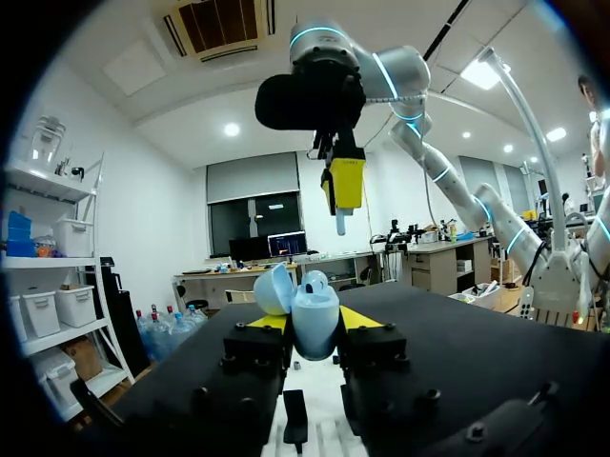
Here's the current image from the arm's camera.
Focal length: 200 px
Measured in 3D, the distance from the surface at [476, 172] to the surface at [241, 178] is 4.9m.
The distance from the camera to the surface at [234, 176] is 3.1m.
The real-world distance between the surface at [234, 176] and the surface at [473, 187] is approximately 4.8m.
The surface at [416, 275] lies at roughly 1.9m from the camera.
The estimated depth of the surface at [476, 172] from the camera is 3.3m.
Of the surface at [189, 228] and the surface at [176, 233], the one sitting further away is the surface at [189, 228].
